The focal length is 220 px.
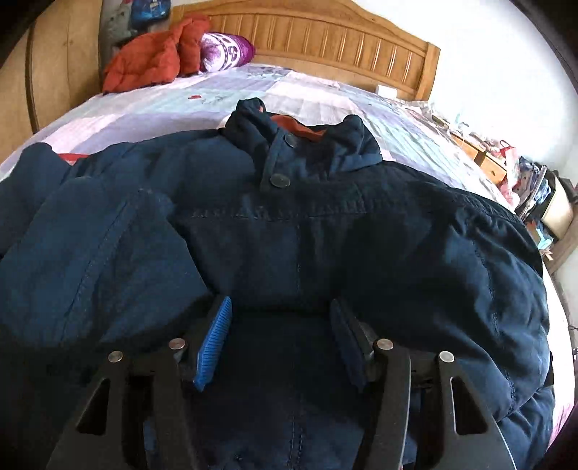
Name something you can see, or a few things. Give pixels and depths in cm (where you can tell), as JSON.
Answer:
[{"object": "large dark navy jacket", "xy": [325, 235], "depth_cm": 12.9}, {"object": "cluttered dresser", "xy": [523, 174]}, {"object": "purple pillow", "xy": [224, 51]}, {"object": "orange-red garment", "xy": [151, 62]}, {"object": "wooden headboard", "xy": [325, 36]}]

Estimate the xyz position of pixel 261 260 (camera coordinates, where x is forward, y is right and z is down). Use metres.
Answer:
(0.120, -0.013, 0.010)

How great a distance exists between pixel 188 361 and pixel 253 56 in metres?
1.69

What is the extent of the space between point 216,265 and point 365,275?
0.08 m

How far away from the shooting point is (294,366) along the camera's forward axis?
0.305 feet

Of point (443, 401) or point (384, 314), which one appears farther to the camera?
point (384, 314)

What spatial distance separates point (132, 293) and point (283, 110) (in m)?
0.49

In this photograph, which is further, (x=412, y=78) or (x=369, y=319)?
(x=412, y=78)

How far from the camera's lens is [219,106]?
1.381 ft

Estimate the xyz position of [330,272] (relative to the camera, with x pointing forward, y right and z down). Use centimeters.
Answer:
(12.1, 2.5, 1.7)

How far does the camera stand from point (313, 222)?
132 mm

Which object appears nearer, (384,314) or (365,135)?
(384,314)

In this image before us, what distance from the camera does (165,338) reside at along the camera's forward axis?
0.294 feet

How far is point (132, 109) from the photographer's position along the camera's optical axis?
0.40 m

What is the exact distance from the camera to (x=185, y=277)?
0.364ft

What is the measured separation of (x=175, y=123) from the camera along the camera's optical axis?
332 millimetres

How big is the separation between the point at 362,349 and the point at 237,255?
80 mm

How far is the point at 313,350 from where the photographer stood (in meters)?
0.10
